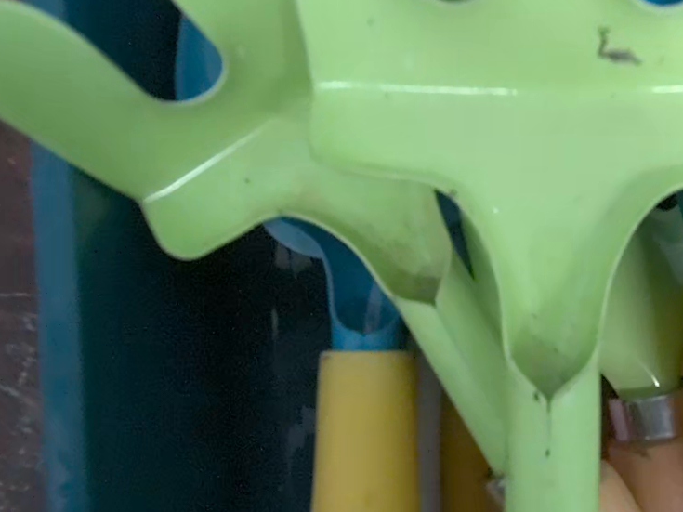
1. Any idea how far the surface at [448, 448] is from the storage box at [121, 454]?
About 5.3 centimetres.
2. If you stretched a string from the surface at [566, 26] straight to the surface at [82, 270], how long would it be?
About 8.1 centimetres.
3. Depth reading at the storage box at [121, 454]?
About 11.6 centimetres.
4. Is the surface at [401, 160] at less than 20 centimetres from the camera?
Yes.
